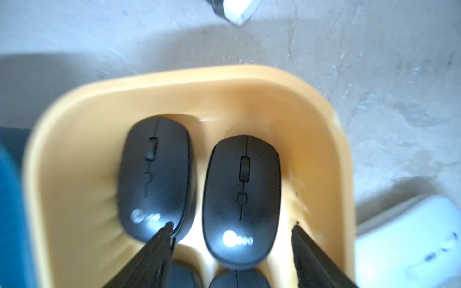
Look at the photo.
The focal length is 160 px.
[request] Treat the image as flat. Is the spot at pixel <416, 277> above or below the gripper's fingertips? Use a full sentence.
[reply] The spot at pixel <416, 277> appears below the gripper's fingertips in the image.
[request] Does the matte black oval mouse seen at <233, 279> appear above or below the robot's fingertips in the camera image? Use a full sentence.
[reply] In the camera image, the matte black oval mouse seen at <233, 279> is below the robot's fingertips.
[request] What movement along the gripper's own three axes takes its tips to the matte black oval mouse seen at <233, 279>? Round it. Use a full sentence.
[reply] The end effector reaches the matte black oval mouse seen at <233, 279> with its fingertips after moving 0 centimeters to the right, 6 centimeters down and 1 centimeter forward.
